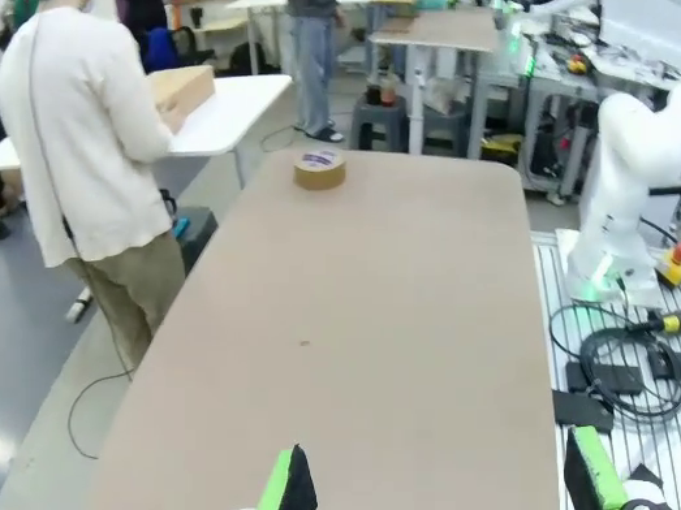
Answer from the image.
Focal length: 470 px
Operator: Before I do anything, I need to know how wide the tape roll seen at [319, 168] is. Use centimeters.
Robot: That'd be about 10.7 cm.
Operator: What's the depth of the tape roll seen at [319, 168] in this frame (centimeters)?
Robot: Maybe 93.7 cm.
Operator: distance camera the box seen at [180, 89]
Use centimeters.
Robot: I'd say 121.2 cm.
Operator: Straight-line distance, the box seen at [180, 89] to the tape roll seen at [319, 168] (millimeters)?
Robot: About 666 mm, straight-line.
